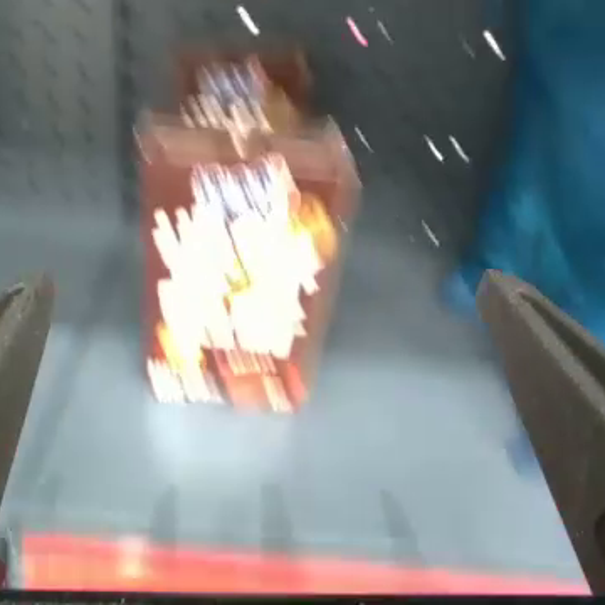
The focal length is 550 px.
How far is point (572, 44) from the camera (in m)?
0.351
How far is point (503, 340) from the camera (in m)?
0.115
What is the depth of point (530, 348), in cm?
10.4
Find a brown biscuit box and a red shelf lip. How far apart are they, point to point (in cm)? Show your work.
Brown biscuit box: at (251, 194), depth ≈ 24.0 cm
Red shelf lip: at (68, 562), depth ≈ 24.5 cm
Gap in the image plane ≈ 18.4 cm
Depth gap = 24.5 − 24.0 = 0.5 cm
Distance = √(gap in the image plane² + depth gap²) = √(18.4² + 0.5²) = 18.4 cm
